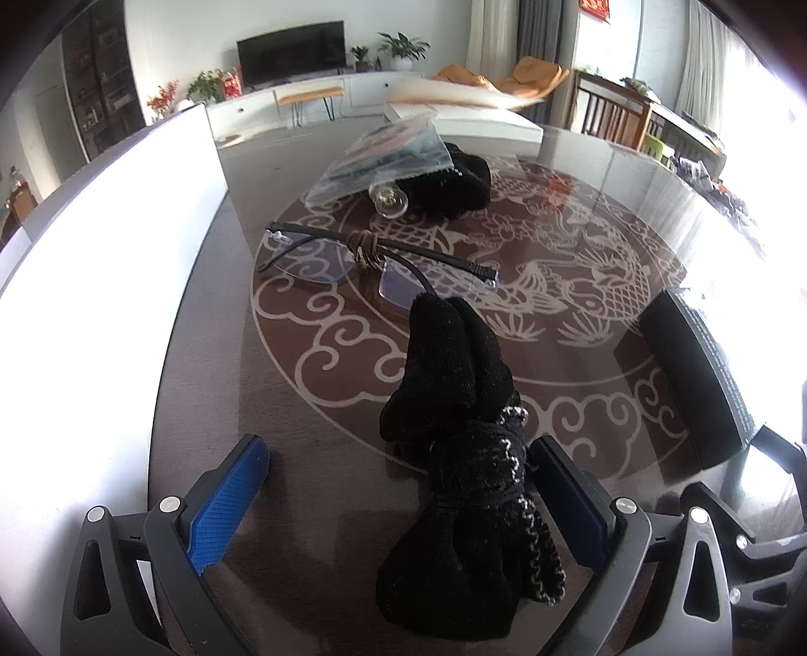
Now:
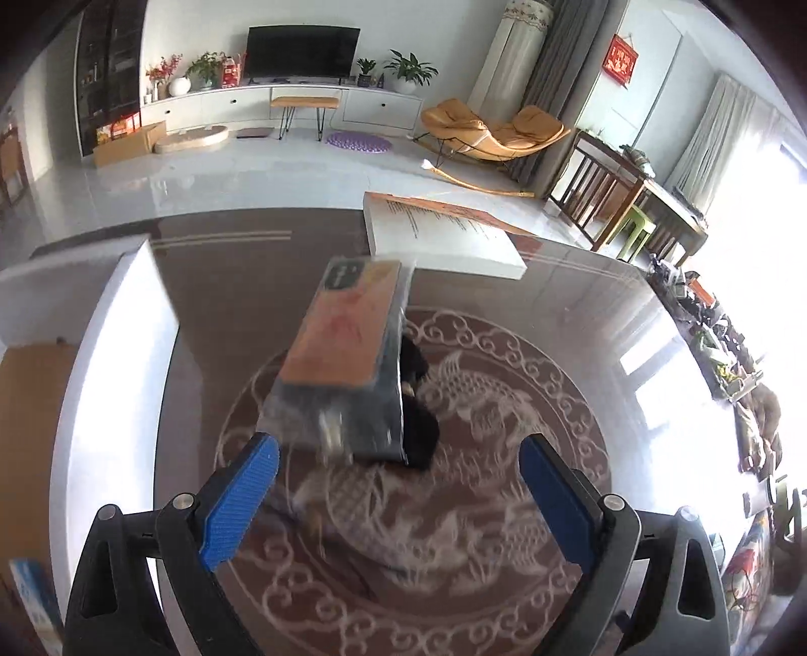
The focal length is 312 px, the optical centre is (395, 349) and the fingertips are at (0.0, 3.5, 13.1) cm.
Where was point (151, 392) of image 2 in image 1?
[199, 221]
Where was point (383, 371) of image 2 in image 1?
[428, 143]
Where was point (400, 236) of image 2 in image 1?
[422, 114]
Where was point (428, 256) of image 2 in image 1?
[451, 122]
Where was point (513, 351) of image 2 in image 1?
[549, 174]
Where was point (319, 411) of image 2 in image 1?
[370, 171]
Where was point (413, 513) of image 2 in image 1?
[487, 259]
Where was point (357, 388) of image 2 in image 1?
[403, 147]
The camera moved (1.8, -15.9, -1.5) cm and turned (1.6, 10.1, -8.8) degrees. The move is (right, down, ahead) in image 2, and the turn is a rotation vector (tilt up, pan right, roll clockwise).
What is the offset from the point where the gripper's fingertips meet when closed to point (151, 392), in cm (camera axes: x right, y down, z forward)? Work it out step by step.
Same point in image 1: (199, 221)
Lens distortion: too large to triangulate
Depth: about 17.5 cm
Right of the camera: about -17.9 cm
Down from the camera: about 3.1 cm
From the fingertips = (right, down, depth) - fingertips = (-17.9, 3.1, 17.5) - (0.0, 3.5, 13.1) = (-17.9, -0.4, 4.4) cm
Would closing now pinch that exact spot? no
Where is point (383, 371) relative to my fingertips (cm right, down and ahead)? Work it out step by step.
Same point in image 1: (428, 143)
Lens distortion: too large to triangulate
Depth: about 20.3 cm
Right of the camera = (x - centre x) * depth / focal length = (383 - 395) * 20.3 / 312 = -0.8 cm
Down from the camera = (y - centre y) * depth / focal length = (371 - 349) * 20.3 / 312 = 1.4 cm
From the fingertips = (right, down, depth) - fingertips = (-0.8, 1.4, 20.3) - (0.0, 3.5, 13.1) = (-0.8, -2.1, 7.2) cm
Would closing now pinch that exact spot? no
